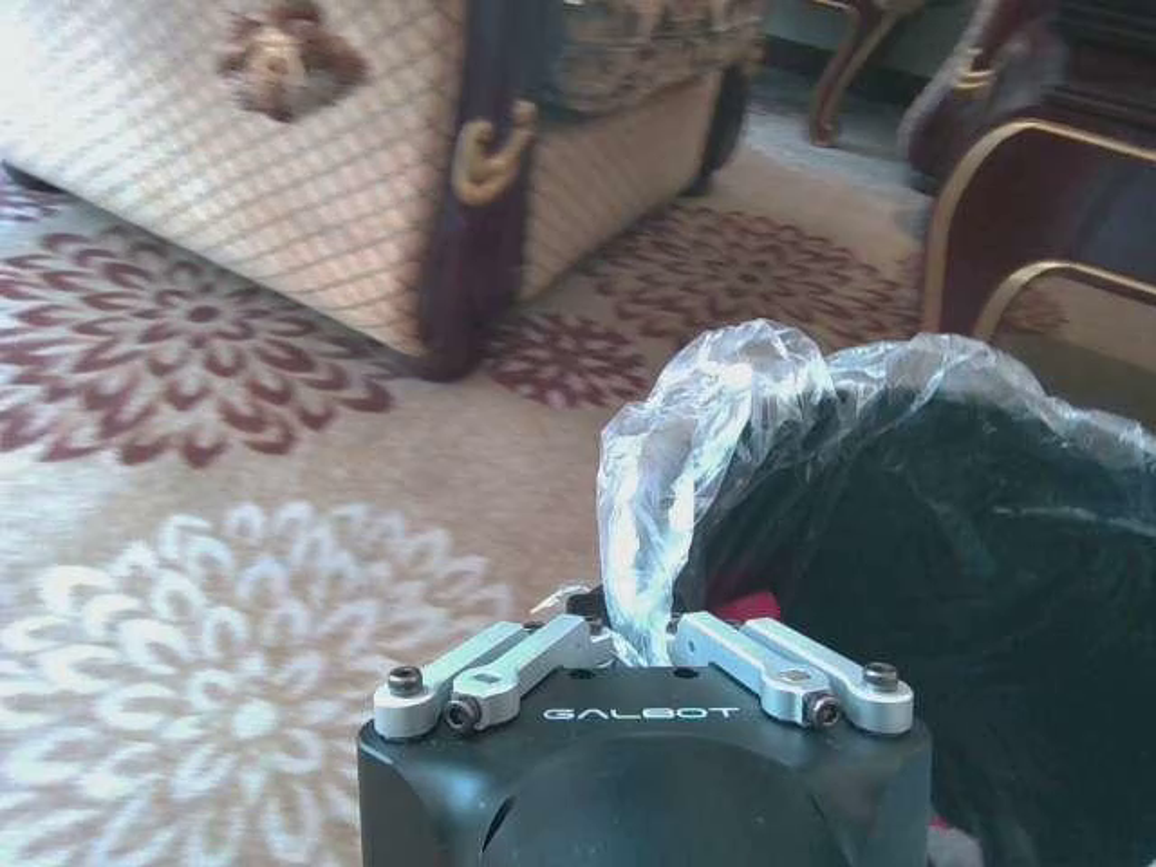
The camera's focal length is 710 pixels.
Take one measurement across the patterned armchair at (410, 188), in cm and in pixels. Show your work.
Physical size ≈ 96.7 cm
Edge pixels: (65, 188), (685, 188)
Apparent size = 685 − 65 = 620 px
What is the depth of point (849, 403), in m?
0.243
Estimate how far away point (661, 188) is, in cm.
124.0
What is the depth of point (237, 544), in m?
0.644
